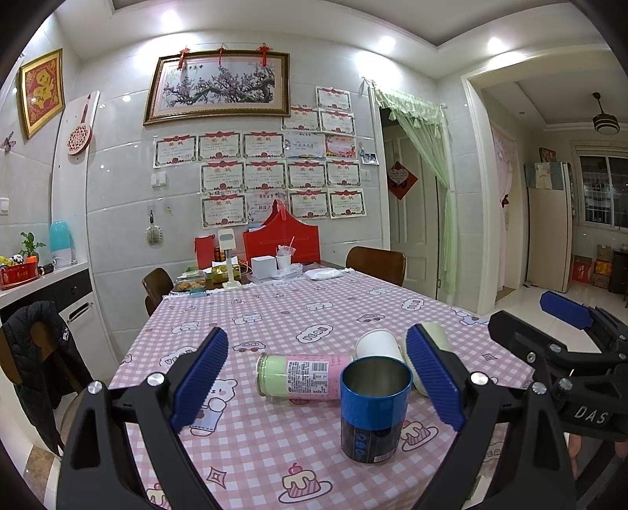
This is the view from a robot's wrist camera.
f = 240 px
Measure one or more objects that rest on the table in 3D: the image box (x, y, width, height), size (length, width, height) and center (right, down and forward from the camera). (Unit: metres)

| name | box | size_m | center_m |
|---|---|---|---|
| blue metal can | [340, 356, 73, 108] | [0.064, 0.061, 0.111] | [0.058, 0.163, 0.197] |

